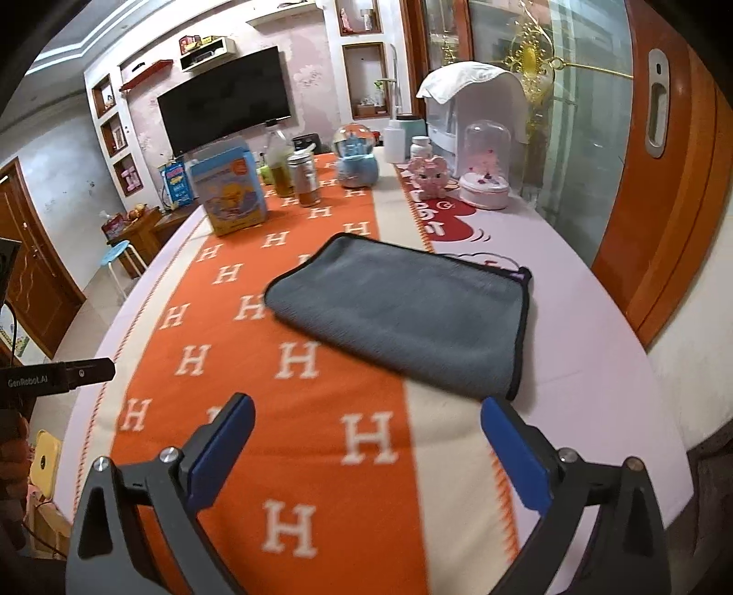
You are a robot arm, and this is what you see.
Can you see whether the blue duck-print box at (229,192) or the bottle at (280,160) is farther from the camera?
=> bottle
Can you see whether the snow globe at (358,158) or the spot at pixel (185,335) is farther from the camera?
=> snow globe at (358,158)
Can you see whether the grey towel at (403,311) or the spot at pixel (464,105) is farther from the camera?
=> spot at pixel (464,105)
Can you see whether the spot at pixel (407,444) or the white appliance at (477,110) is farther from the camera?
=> white appliance at (477,110)
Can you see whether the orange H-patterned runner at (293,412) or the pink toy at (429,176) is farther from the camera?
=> pink toy
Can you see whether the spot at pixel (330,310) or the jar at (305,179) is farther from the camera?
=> jar at (305,179)
